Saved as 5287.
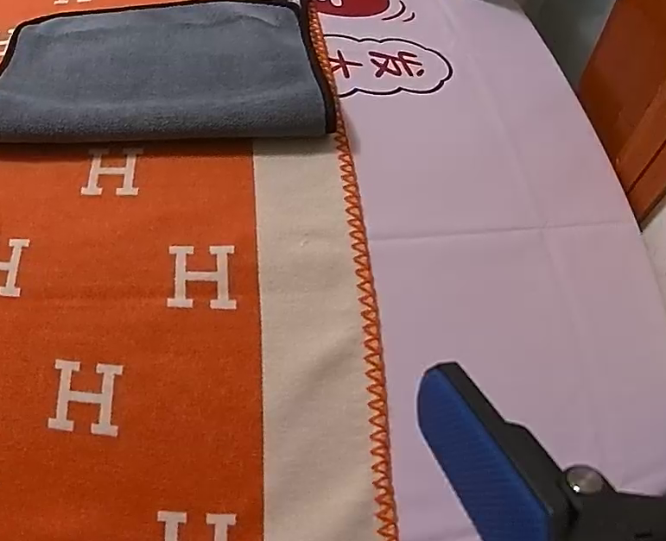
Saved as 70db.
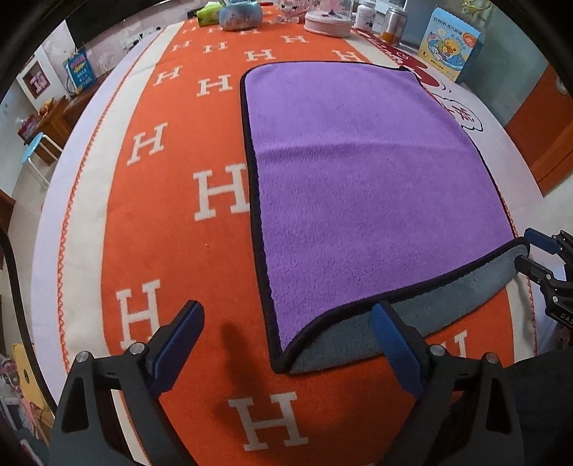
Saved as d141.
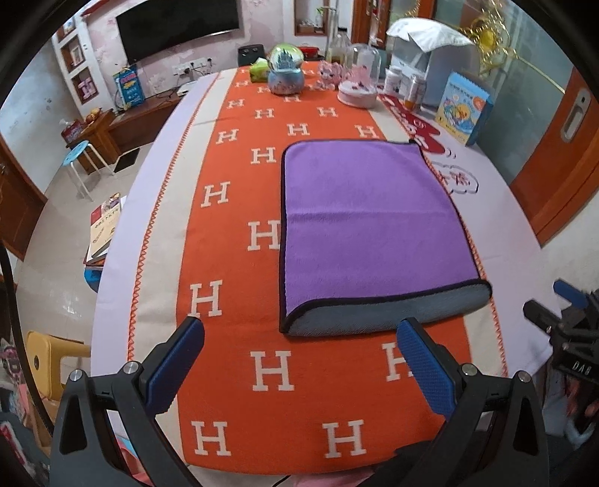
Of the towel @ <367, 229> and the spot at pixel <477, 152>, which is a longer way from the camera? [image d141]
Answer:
the spot at pixel <477, 152>
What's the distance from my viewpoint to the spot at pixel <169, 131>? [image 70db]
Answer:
roughly 19.0 cm
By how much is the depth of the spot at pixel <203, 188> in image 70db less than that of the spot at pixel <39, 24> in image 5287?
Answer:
26.3 cm
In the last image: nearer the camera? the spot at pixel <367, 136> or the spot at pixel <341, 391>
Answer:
the spot at pixel <341, 391>
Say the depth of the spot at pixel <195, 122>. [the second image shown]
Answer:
roughly 19.3 cm
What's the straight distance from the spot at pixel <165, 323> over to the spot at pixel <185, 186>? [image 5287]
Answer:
roughly 10.9 cm
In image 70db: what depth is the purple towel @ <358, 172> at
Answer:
roughly 16.8 cm
